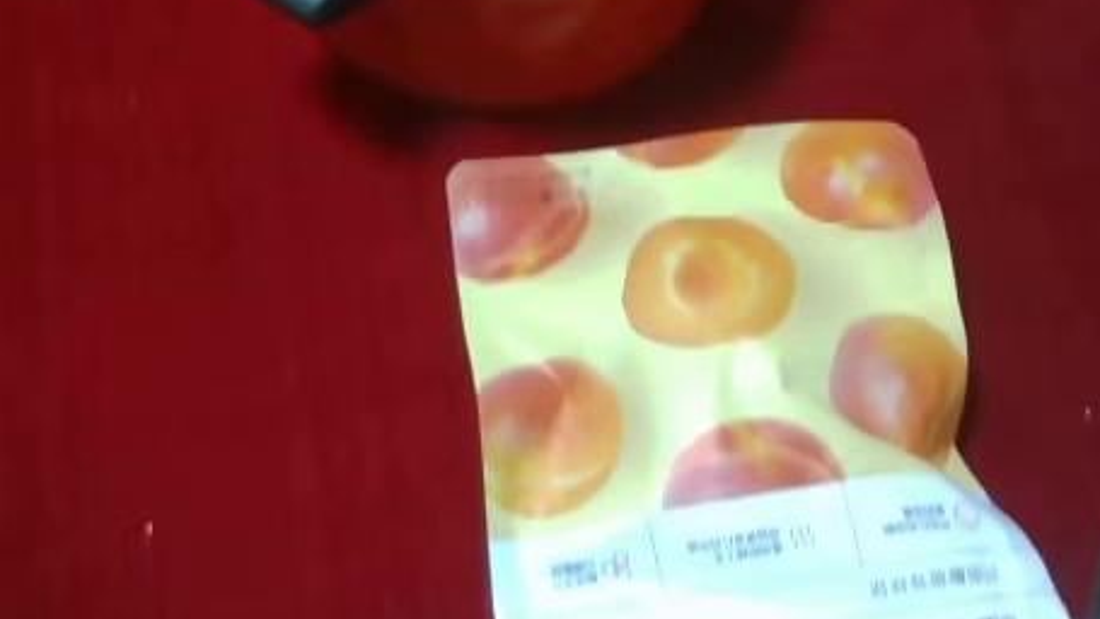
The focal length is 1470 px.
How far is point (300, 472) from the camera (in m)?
0.39
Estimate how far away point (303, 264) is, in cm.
42.6
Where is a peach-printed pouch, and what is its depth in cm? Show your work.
Position in the image: (738, 434)
Edge pixels: (486, 521), (964, 467)
Size in the image = sqrt((964 - 486)^2 + (521 - 467)^2) = 481 px
True size: about 12.3 cm
Depth = focal length * true size / size in the image = 1470 * 12.3 / 481 = 37.6 cm
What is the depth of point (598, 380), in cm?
39.1
